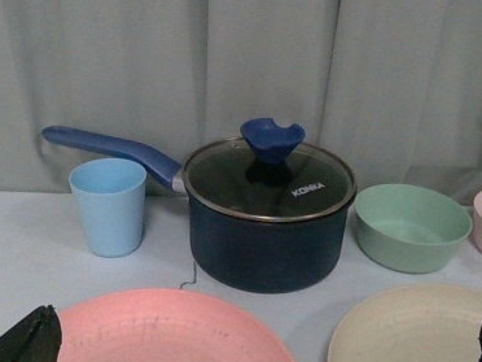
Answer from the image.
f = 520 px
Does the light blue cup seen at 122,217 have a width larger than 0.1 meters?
No.

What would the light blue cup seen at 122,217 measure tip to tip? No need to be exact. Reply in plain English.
It comes to about 0.10 meters.

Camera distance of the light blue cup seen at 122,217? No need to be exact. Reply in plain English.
The camera is 0.52 meters from the light blue cup seen at 122,217.

